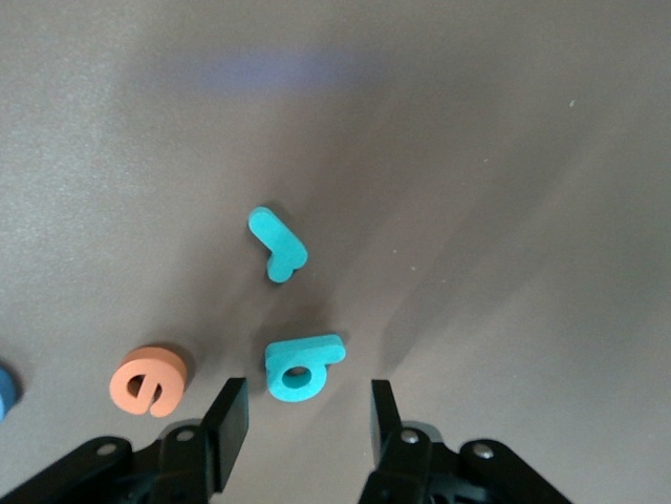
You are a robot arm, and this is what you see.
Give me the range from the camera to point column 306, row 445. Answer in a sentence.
The camera's distance to point column 306, row 445 comes out to 7.3 inches.
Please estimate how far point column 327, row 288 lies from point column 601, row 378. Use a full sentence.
Point column 601, row 378 lies at a distance from point column 327, row 288 of about 6.4 inches.
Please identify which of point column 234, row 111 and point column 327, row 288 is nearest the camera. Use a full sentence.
Of point column 234, row 111 and point column 327, row 288, the camera is closer to point column 234, row 111.
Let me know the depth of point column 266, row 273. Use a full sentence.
From where the picture was taken, point column 266, row 273 is about 6.0 inches away.
